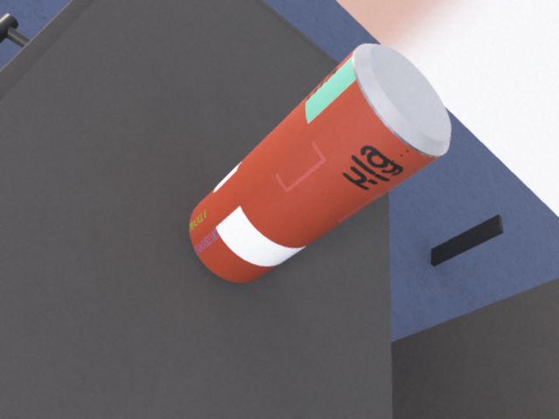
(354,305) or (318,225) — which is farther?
(354,305)

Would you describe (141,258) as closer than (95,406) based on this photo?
No

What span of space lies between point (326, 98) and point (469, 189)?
4.48 m

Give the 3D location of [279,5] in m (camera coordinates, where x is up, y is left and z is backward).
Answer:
(1.641, 0.004, -3.763)

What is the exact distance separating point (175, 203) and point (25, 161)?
75 mm

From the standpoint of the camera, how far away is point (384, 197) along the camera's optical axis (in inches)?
15.51

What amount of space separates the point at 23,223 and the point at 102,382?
7.5cm

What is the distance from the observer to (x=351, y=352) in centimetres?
28.2

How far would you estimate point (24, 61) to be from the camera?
25.1 centimetres

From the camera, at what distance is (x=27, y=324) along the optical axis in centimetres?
18.2

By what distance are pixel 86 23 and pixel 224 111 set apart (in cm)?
9.8

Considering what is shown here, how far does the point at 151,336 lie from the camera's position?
211 mm

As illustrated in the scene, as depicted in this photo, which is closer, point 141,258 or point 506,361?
point 141,258

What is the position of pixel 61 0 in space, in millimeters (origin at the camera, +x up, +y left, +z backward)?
(1043, 1087, -2332)

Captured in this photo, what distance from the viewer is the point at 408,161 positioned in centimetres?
17.0

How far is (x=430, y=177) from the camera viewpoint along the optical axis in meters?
3.93

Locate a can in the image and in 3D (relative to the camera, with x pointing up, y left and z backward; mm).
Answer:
[322, 164], at (17, -17, -180)

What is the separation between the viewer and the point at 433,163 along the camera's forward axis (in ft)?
13.47
